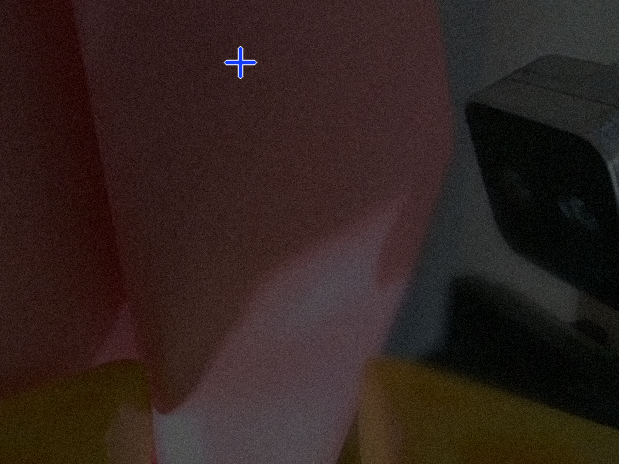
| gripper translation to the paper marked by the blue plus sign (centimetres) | left by 0, then up by 4, then forward by 2 |
